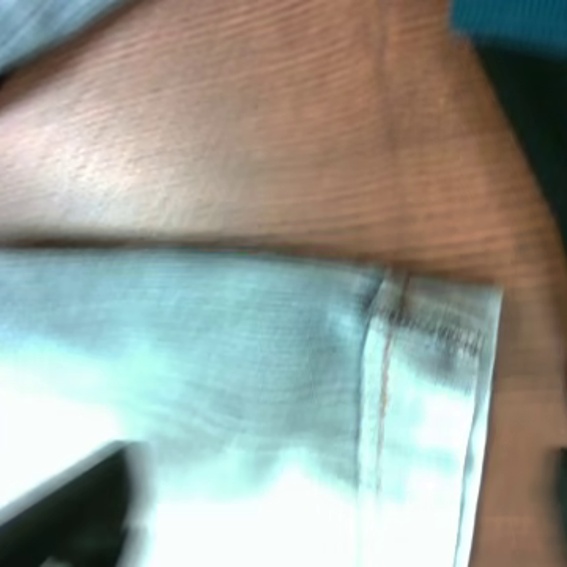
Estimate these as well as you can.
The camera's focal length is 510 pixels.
the denim at <290, 372> camera depth (cm): 16.8
the denim at <290, 372> horizontal offset from tool tip (cm): left: 2.1
